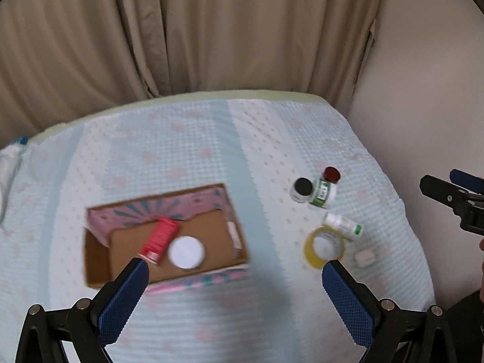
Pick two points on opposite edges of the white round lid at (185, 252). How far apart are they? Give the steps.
Real size ≈ 7.4 cm
Opposite edges: (167, 252), (205, 252)
Size in the image = 205 - 167 = 38 px
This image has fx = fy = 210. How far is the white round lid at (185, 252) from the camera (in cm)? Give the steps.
Depth = focal length × real size / size in the image = 210 × 7.4 / 38 = 40.9 cm
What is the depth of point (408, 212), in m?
0.614
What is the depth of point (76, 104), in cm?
61.9
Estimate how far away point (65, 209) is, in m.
0.435
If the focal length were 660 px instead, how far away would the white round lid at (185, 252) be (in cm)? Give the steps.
Depth = focal length × real size / size in the image = 660 × 7.4 / 38 = 128.5 cm
